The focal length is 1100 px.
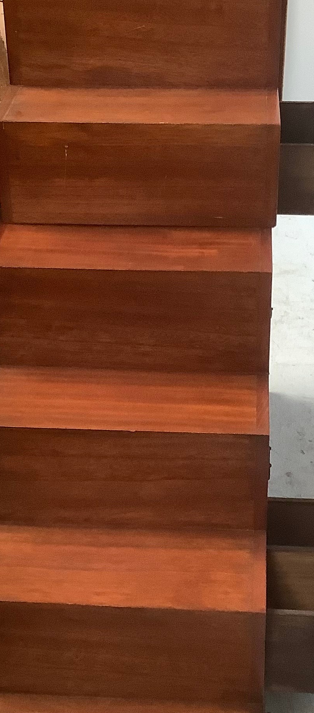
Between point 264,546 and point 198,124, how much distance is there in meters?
0.59

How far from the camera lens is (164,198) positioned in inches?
61.6

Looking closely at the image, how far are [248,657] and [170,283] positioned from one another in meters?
0.52

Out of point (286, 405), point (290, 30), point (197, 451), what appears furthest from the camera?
point (290, 30)

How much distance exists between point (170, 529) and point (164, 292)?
13.5 inches

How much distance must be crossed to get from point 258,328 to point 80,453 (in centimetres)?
30

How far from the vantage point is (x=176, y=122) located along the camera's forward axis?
1.49 m

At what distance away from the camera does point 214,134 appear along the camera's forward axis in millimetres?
1496

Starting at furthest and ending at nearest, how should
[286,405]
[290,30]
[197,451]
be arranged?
1. [290,30]
2. [286,405]
3. [197,451]

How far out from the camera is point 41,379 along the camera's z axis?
158 cm

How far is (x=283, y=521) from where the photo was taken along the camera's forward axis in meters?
1.92

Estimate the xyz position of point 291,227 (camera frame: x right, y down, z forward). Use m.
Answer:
(0.41, -0.40, 3.36)

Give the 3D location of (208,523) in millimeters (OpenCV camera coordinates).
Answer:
(73, 237, 1561)

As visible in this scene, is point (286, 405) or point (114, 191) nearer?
point (114, 191)

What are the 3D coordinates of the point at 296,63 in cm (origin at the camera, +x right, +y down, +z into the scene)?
(44, -93, 347)

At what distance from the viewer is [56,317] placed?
1.56m

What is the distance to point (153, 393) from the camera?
5.07ft

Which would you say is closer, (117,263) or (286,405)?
(117,263)

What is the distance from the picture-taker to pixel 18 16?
5.04 ft

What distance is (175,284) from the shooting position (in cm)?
150

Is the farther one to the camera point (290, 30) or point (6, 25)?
point (290, 30)

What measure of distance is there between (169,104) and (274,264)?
1.63m

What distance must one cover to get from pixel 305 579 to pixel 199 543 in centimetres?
25
